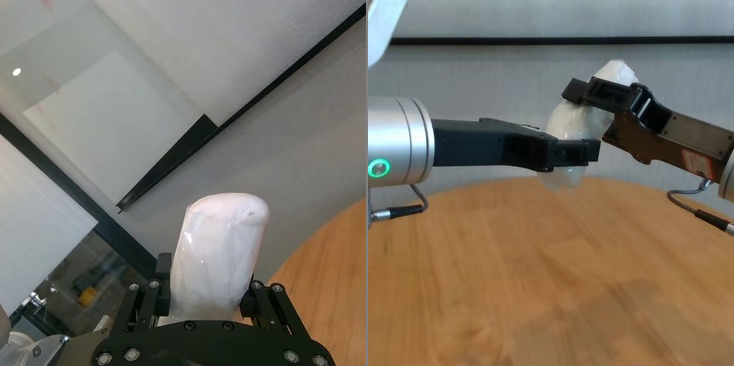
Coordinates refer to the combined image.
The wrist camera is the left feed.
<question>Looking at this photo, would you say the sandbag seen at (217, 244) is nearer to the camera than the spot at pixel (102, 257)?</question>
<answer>yes</answer>
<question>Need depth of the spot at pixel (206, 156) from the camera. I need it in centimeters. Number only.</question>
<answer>84.1</answer>
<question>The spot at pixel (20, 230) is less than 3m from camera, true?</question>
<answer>yes</answer>
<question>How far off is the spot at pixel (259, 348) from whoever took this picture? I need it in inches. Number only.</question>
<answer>3.7</answer>
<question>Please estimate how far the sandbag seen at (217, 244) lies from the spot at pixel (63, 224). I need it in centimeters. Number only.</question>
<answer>222.1</answer>
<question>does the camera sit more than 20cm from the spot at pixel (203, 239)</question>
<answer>no</answer>
